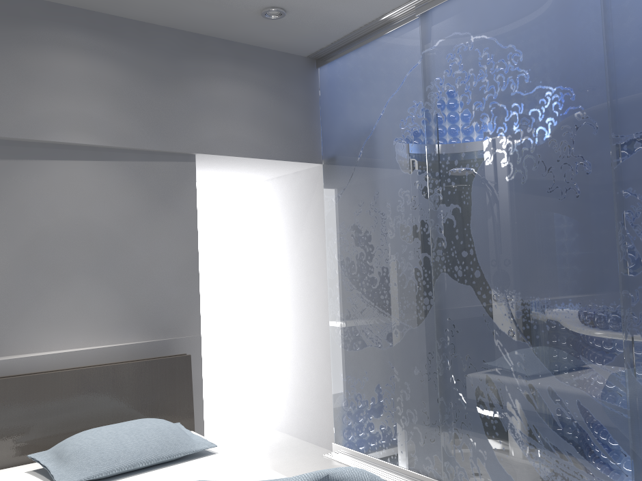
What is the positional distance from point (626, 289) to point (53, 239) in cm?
276

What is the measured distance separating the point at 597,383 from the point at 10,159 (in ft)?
9.84

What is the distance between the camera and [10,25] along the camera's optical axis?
309 cm

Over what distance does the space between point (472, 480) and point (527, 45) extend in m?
2.18

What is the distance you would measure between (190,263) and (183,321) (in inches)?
13.7

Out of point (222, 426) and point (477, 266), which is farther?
point (222, 426)

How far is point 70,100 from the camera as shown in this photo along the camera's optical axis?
10.6 ft

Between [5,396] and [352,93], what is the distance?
2623 mm

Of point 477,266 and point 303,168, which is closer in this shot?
point 477,266

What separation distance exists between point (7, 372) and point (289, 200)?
7.59 ft

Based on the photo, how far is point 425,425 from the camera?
3439mm

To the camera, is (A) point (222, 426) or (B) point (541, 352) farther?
(A) point (222, 426)

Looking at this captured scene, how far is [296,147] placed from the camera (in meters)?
4.12

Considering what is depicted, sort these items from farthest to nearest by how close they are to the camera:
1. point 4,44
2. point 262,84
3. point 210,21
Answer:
point 262,84, point 210,21, point 4,44

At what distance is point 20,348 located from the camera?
10.1 feet

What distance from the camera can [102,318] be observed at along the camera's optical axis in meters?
3.33

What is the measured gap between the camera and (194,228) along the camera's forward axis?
3670mm

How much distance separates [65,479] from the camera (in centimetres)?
245

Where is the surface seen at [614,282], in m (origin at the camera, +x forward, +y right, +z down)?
(2.50, 1.21, 0.17)

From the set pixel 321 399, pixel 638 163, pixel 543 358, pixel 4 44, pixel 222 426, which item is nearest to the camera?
pixel 638 163

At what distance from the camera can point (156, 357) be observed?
11.0 ft

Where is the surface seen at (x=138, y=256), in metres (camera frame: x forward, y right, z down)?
(3.47, -1.04, 0.09)

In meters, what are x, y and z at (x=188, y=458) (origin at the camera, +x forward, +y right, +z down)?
(2.80, -0.61, 1.01)
